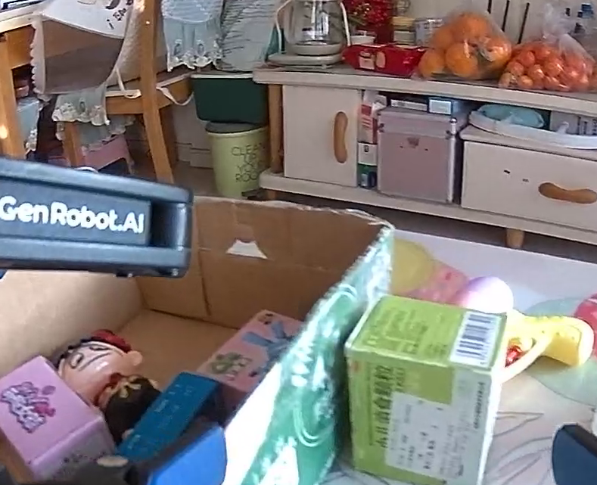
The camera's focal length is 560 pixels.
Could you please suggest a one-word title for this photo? Boxes
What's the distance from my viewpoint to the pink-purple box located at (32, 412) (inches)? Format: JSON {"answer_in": 9.1}
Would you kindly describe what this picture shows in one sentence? An open cardboard box holding small boxes and a doll-like figure sits beside a green carton and some colourful items, with a low cabinet topped by bags of orange fruit in the background.
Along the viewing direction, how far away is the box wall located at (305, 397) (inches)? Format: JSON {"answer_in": 8.9}
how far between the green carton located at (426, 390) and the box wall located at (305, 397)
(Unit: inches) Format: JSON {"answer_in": 2.0}
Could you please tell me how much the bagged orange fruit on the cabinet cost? Sorry, the photo can't tell me that.
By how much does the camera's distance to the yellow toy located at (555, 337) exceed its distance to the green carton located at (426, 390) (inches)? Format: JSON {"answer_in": 3.8}
